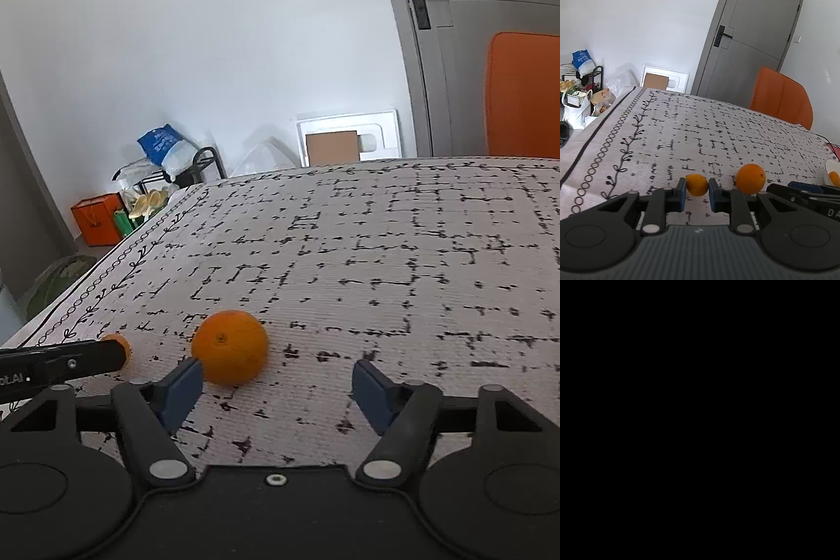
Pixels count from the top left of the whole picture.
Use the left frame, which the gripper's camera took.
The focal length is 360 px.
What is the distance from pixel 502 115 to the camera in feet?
1.48

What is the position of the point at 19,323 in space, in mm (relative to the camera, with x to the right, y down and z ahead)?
(-1108, 187, 1258)

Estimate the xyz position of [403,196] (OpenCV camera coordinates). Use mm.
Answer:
(114, -77, 317)

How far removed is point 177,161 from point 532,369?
5.875 ft

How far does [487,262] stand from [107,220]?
7.699 ft

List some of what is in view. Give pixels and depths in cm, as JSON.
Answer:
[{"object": "large orange", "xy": [229, 347], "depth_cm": 17.9}]

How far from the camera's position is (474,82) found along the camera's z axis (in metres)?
1.19

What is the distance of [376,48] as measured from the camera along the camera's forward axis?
1258 millimetres

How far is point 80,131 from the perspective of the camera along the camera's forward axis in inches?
78.13

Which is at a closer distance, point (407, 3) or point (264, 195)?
point (264, 195)

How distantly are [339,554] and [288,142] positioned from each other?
178.0 cm

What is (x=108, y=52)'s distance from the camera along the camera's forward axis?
159.8 cm

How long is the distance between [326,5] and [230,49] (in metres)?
0.50

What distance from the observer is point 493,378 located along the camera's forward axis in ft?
0.50

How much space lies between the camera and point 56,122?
78.49 inches

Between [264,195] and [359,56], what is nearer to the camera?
[264,195]

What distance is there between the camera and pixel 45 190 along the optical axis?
2.17m

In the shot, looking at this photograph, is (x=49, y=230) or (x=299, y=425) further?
(x=49, y=230)
